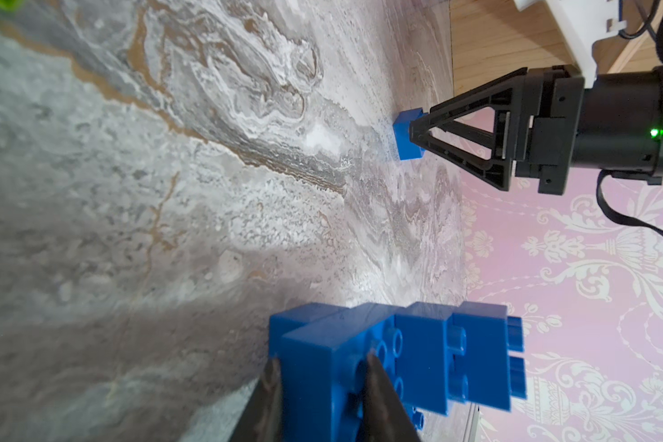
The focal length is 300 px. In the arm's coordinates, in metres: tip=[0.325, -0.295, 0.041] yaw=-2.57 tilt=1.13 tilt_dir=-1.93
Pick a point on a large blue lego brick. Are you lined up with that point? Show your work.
Large blue lego brick: pixel (322, 350)
Going straight down, the gripper lands at: (254, 351)
Gap right in the picture: about -0.010 m (measured parallel to the ground, though from here the point appears right of the landing spot)
Gap up in the picture: about 0.010 m
Picture right, in the arm's axes = (cos(yaw), sin(yaw)) = (cos(-2.57), sin(-2.57)) = (-0.841, -0.541)
Picture up, in the arm's axes = (-sin(yaw), cos(yaw)) = (0.541, -0.841)
Move = gap right * picture right + gap up * picture up = -0.010 * (-0.841, -0.541) + 0.010 * (0.541, -0.841) = (0.014, -0.003) m
New position = tip + move = (0.325, -0.295) + (0.014, -0.003) = (0.339, -0.298) m
Length of the move = sqrt(0.014^2 + (-0.003)^2) = 0.014 m
Lined up (within 0.02 m)? 0.014 < 0.02, so yes
